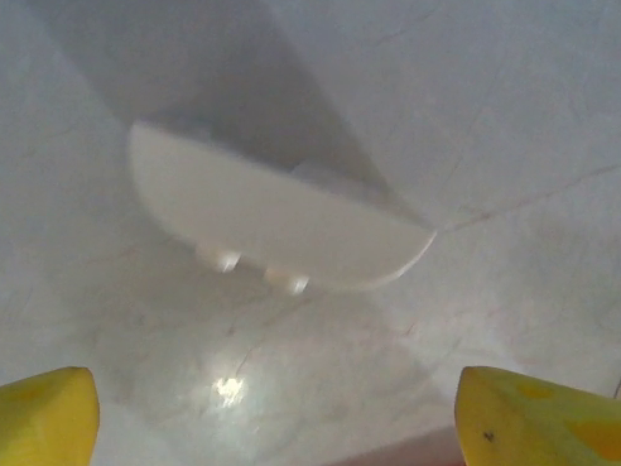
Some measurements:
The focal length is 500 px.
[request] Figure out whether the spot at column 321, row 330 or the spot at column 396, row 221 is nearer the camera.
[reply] the spot at column 396, row 221
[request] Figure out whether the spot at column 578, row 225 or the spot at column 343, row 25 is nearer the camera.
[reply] the spot at column 343, row 25
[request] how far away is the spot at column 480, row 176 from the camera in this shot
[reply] 5.3 in
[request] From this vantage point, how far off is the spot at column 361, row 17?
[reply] 4.7 in
